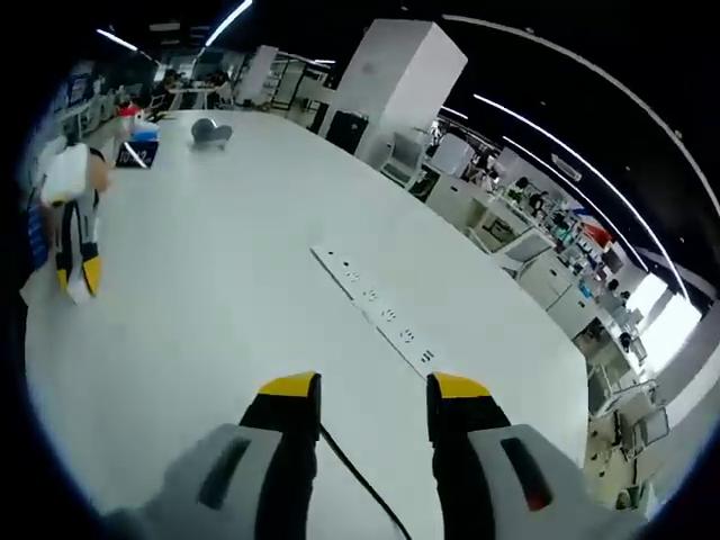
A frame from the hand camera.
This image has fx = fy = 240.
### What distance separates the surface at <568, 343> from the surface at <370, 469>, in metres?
0.803

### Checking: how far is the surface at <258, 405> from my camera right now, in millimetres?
72

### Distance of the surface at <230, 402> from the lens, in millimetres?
175

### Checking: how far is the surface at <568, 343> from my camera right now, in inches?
23.4

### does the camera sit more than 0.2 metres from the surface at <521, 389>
Yes.

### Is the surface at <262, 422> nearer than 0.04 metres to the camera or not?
No.

